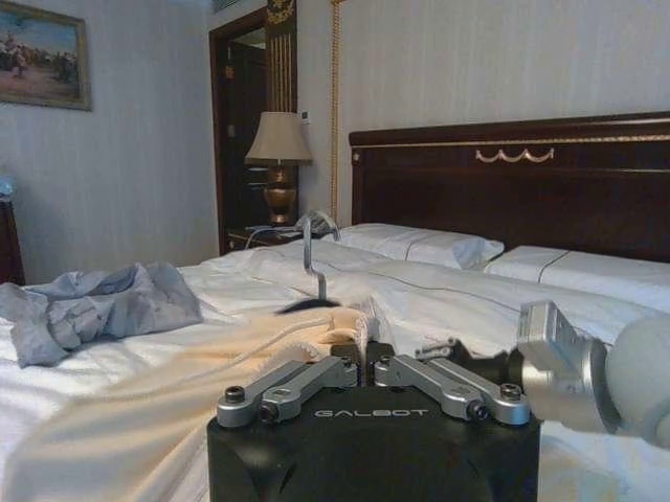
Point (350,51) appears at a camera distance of 2.42 meters.
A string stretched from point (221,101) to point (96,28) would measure 0.99 meters.
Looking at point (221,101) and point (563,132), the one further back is point (221,101).
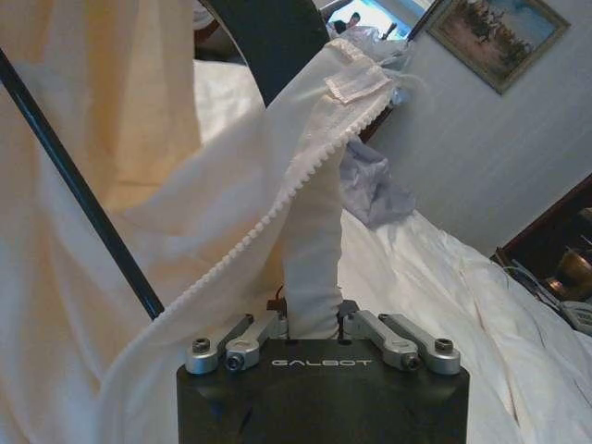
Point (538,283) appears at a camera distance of 1.95 meters.
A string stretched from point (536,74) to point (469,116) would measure 0.53 meters.
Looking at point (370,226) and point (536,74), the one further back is point (536,74).
